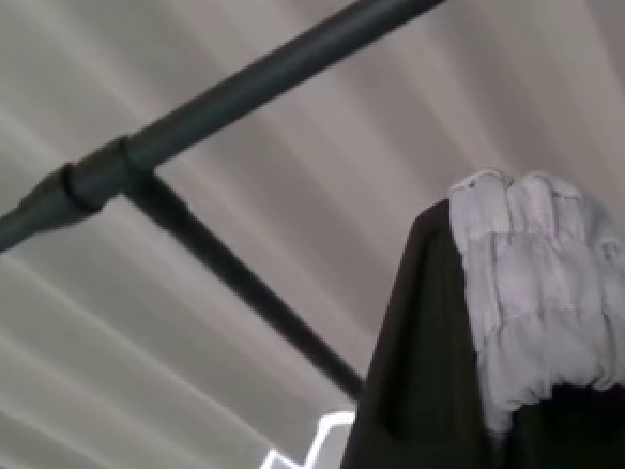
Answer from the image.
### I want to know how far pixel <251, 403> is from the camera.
1646mm

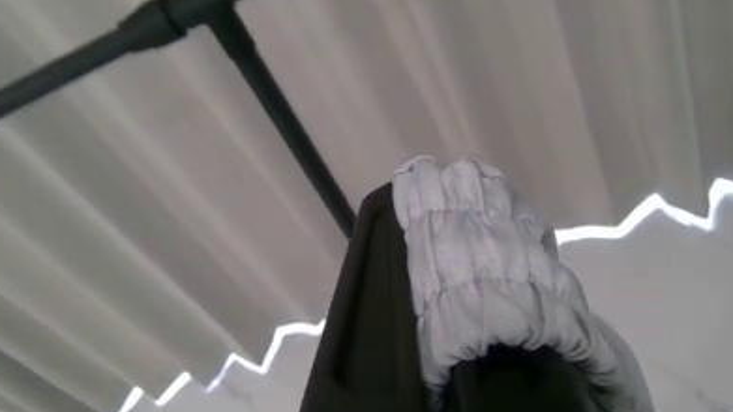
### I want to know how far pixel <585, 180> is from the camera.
1439mm

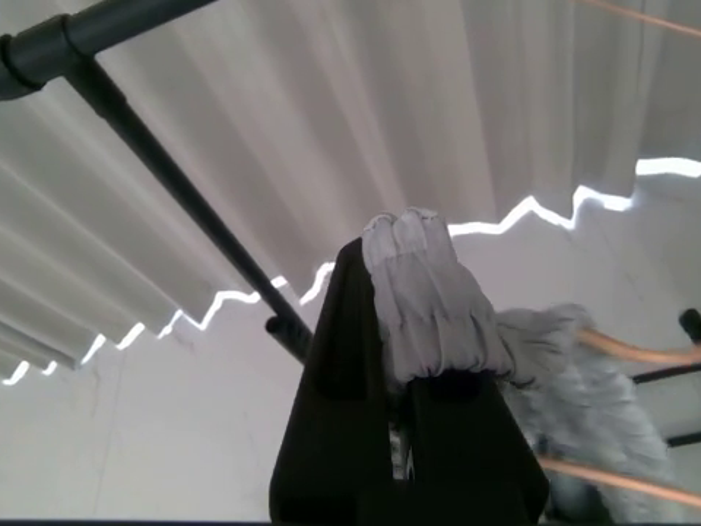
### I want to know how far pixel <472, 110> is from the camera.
1124mm

